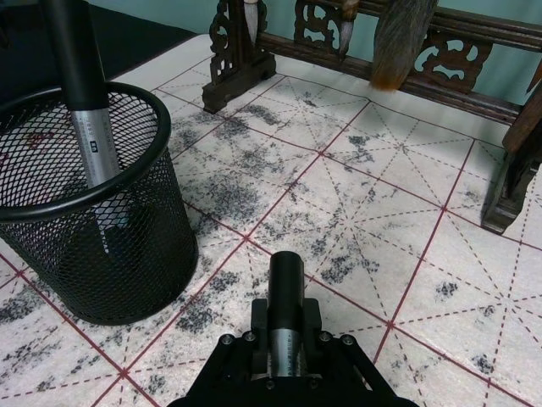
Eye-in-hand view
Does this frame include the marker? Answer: yes
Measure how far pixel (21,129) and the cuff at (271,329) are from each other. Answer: There isn't a cuff in this view.
